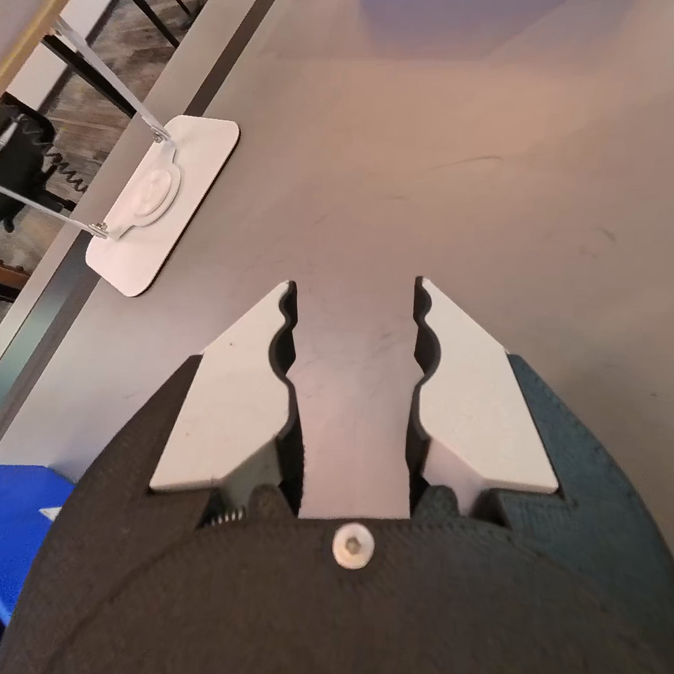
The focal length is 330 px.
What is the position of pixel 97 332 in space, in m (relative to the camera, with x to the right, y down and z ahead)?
(-0.261, -0.008, 0.381)

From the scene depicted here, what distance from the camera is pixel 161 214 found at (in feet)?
1.232

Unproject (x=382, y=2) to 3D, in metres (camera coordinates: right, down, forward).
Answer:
(0.047, -0.338, 0.308)

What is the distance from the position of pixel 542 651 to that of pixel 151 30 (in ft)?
13.048

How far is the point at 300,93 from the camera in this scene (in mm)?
329

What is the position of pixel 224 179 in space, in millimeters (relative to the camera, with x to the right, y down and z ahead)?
(-118, -170, 350)

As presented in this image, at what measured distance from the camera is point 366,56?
297 millimetres

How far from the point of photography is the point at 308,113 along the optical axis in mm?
314

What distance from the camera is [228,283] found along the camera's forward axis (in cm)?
30.2

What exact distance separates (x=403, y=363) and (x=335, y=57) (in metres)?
0.325

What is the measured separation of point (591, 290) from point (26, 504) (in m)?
0.396

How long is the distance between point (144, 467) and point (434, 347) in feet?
0.242

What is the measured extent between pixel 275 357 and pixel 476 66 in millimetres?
286

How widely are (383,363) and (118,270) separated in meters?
0.346

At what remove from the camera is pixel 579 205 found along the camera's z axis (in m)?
0.177

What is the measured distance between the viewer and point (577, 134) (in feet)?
0.614

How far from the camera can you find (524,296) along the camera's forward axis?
18.0 centimetres

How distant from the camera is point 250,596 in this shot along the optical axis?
47 mm
